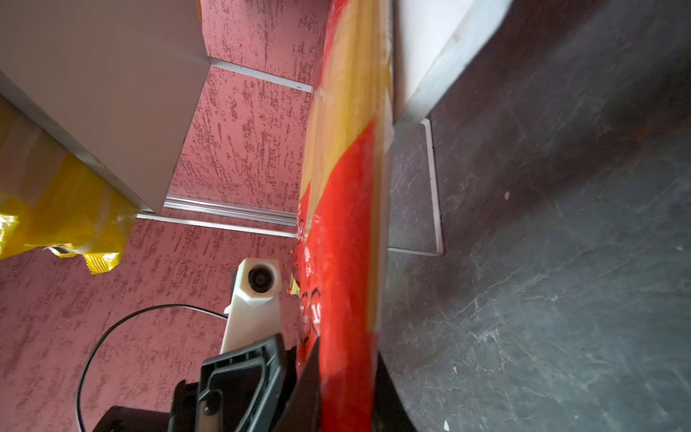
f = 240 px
Query: The surface at <439, 171> is how far from the camera? No need to be exact.
Result: Around 34 cm.
Query: i need the depth for the surface at <122, 235>
No need to be exact.
Result: Around 20 cm.
Query: How far off is the surface at <435, 50> from whoever took this picture? No need to be exact.
Result: Around 8 cm.
Query: Length of the straight line joining the surface at <182, 198> and the surface at <435, 50>? No need to be exact.
Result: Around 95 cm.
Query: The surface at <52, 396> or the surface at <428, 285>, farther from camera?
Result: The surface at <52, 396>.
